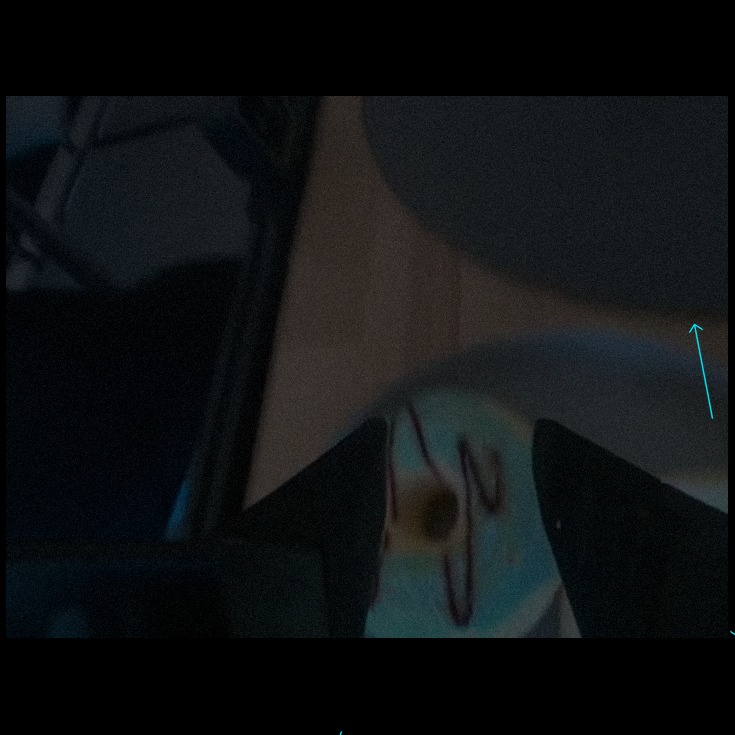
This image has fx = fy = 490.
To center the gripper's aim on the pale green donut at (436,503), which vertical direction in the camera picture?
down
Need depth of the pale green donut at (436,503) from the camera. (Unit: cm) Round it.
about 15 centimeters
